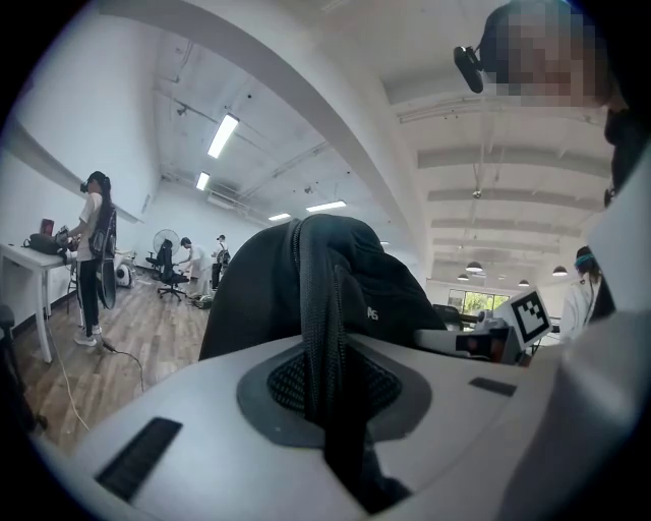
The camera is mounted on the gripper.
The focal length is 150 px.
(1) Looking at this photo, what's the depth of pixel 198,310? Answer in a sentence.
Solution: I'd say 2.4 m.
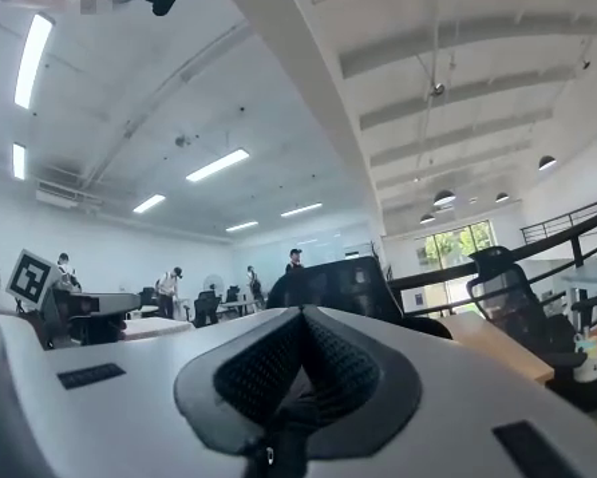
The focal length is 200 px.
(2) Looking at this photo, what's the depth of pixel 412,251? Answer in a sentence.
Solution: I'd say 5.8 m.
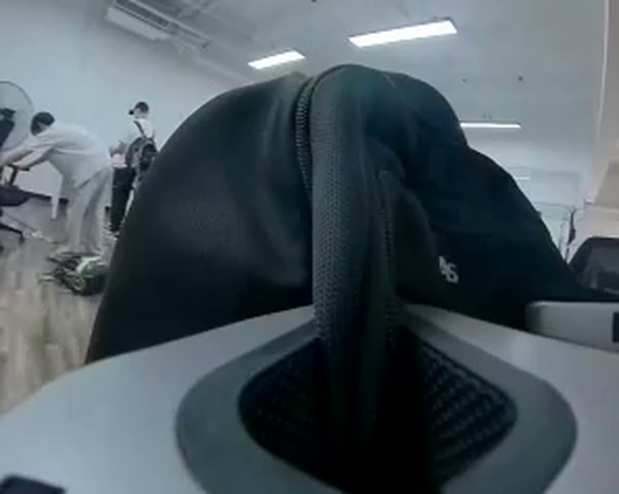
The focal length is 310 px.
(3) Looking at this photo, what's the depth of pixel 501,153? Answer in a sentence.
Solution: I'd say 5.3 m.
